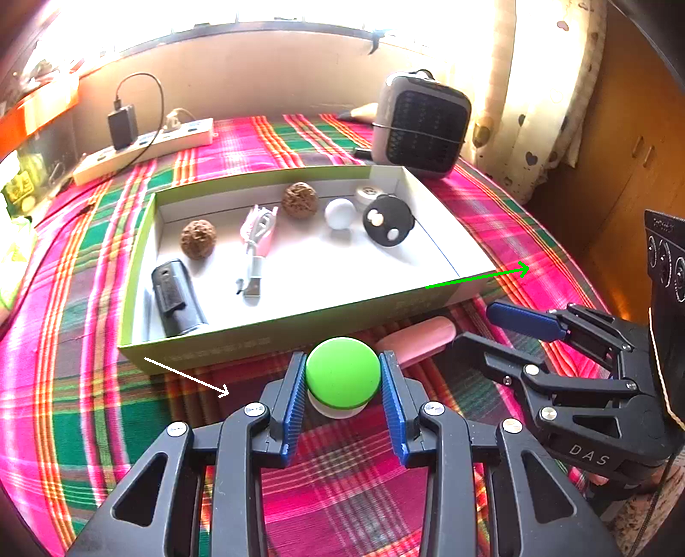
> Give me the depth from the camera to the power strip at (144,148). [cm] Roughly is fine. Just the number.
26
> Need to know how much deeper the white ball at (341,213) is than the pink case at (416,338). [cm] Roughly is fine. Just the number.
7
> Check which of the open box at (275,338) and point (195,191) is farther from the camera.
point (195,191)
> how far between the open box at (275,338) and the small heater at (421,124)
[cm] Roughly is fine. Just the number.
28
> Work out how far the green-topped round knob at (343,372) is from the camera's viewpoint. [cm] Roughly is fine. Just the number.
10
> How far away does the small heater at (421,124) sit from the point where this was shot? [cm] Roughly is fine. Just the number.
26
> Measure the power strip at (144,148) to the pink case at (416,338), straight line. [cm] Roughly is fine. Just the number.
42
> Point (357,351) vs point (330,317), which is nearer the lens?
point (357,351)
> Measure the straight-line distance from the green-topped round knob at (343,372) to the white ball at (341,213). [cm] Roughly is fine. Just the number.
14
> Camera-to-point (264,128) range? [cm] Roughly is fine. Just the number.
38
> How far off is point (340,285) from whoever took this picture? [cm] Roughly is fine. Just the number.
18
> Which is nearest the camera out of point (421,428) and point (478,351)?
point (421,428)
